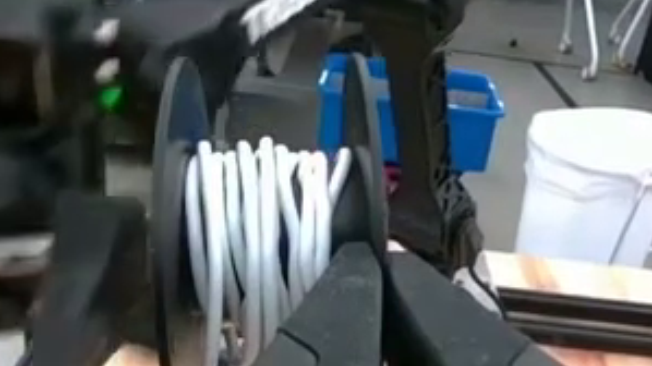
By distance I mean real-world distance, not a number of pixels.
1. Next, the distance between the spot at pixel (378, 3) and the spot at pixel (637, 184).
1.454 metres
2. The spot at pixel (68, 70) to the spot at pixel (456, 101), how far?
2.061 metres
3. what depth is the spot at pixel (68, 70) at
0.219 metres
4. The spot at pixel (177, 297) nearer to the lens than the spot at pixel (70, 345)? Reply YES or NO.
YES
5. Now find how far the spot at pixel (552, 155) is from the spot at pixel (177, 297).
1.790 metres
